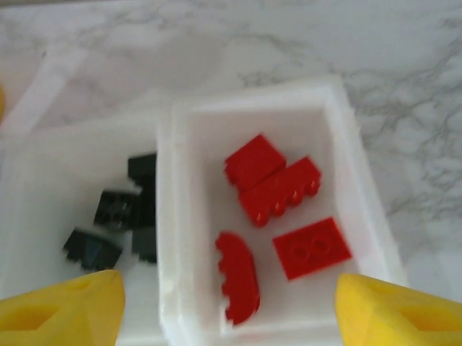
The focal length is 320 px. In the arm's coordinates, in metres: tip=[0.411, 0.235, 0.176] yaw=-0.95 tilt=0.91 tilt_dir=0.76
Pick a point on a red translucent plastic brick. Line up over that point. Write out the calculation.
Red translucent plastic brick: pixel (285, 188)
Spot straight below the gripper: (268, 310)
Error right in the image ≈ 0.019 m
Error up in the image ≈ 0.082 m
Image right, in the arm's axes = (cos(yaw), sin(yaw)) = (cos(-0.95), sin(-0.95)) = (0.582, -0.813)
Image up, in the arm's axes = (-sin(yaw), cos(yaw)) = (0.813, 0.582)
Move = error right × image right + error up × image up = 0.019 × (0.582, -0.813) + 0.082 × (0.813, 0.582) = (0.078, 0.032) m
Target = tip + move = (0.411, 0.235) + (0.078, 0.032) = (0.489, 0.267) m
Length of the move = √(0.078² + 0.032²) = 0.084 m
Lined up before the move (within 0.02 m)? 0.084 ≥ 0.02, so no
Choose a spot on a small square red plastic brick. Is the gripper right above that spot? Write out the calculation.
Small square red plastic brick: pixel (256, 160)
Spot straight below the gripper: (268, 310)
Error right in the image ≈ -0.001 m
Error up in the image ≈ 0.107 m
Image right, in the arm's axes = (cos(yaw), sin(yaw)) = (cos(-0.95), sin(-0.95)) = (0.582, -0.813)
Image up, in the arm's axes = (-sin(yaw), cos(yaw)) = (0.813, 0.582)
Move = error right × image right + error up × image up = -0.001 × (0.582, -0.813) + 0.107 × (0.813, 0.582) = (0.086, 0.063) m
Target = tip + move = (0.411, 0.235) + (0.086, 0.063) = (0.497, 0.298) m
Length of the move = √(0.086² + 0.063²) = 0.107 m
Lined up (within 0.02 m)? 0.107 ≥ 0.02, so no
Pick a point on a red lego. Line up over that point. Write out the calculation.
Red lego: pixel (313, 248)
Spot straight below the gripper: (268, 310)
Error right in the image ≈ 0.036 m
Error up in the image ≈ 0.040 m
Image right, in the arm's axes = (cos(yaw), sin(yaw)) = (cos(-0.95), sin(-0.95)) = (0.582, -0.813)
Image up, in the arm's axes = (-sin(yaw), cos(yaw)) = (0.813, 0.582)
Move = error right × image right + error up × image up = 0.036 × (0.582, -0.813) + 0.040 × (0.813, 0.582) = (0.053, -0.006) m
Target = tip + move = (0.411, 0.235) + (0.053, -0.006) = (0.464, 0.229) m
Length of the move = √(0.053² + (-0.006)²) = 0.053 m
Lined up before the move (within 0.02 m)? 0.053 ≥ 0.02, so no
